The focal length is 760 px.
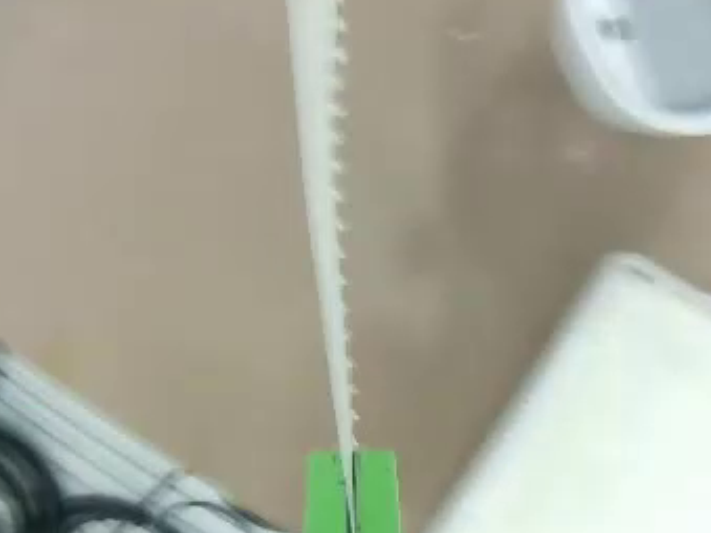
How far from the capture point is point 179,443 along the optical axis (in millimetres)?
581

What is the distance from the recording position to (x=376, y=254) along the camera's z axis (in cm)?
52.6

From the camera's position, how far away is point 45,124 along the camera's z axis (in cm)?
55.8

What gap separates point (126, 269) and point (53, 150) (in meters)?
0.11

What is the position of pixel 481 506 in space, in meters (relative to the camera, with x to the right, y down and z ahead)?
(0.089, 0.172, 0.523)

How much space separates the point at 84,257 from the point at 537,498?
0.39m

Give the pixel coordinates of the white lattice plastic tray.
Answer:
[651, 458]

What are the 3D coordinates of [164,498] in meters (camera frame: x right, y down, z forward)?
(-0.200, 0.236, 0.749)

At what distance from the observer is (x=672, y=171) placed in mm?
478

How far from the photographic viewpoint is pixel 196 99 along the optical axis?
0.53 metres

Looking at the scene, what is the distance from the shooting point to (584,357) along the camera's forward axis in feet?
1.60

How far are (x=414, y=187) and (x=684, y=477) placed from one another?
0.28 meters

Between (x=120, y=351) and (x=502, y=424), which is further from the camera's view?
(x=120, y=351)

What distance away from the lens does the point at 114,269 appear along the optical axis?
1.859ft

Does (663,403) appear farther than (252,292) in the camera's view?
No

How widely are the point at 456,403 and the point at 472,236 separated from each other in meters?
0.12

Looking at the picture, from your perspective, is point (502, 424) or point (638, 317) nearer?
point (638, 317)

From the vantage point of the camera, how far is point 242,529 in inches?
29.07
